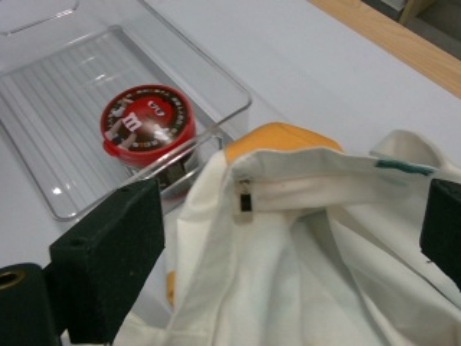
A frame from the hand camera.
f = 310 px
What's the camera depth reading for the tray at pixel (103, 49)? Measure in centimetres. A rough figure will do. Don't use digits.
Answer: thirty-seven centimetres
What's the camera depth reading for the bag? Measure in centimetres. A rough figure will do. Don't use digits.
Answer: twenty-four centimetres
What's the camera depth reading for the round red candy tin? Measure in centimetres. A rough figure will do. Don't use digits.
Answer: twenty-two centimetres
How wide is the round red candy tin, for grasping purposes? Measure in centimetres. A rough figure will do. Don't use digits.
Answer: seven centimetres
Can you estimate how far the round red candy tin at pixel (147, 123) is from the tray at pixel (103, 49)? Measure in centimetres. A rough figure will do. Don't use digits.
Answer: twenty-one centimetres
